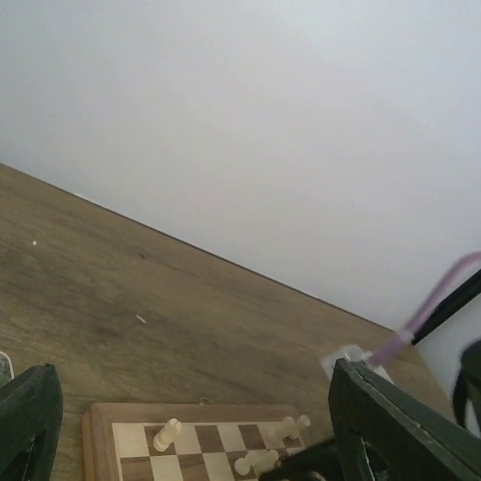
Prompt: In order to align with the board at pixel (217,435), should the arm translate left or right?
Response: right

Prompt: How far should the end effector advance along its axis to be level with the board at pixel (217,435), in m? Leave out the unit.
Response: 0.230

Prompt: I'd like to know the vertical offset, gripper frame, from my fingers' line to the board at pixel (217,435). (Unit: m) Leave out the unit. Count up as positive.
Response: -0.301

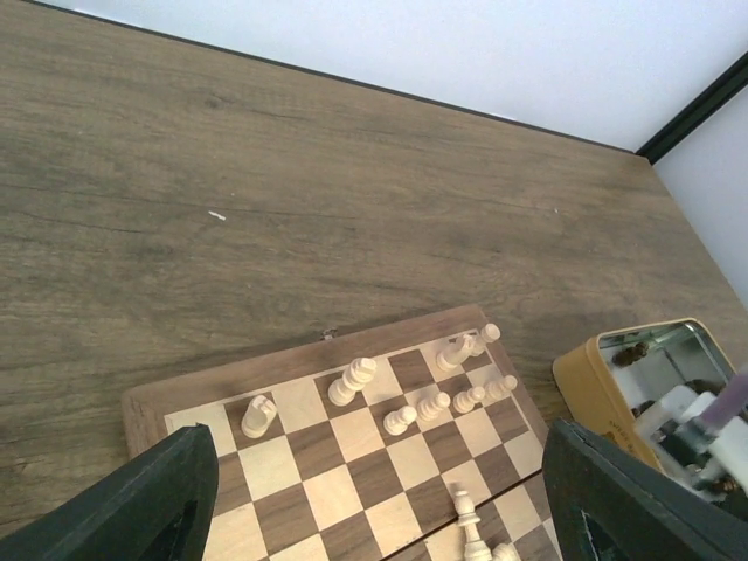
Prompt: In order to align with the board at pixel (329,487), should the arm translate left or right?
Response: left

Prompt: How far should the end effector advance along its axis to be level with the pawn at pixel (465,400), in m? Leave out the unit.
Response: 0.199

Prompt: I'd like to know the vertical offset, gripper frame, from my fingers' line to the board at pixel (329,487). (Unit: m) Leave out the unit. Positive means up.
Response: -0.159

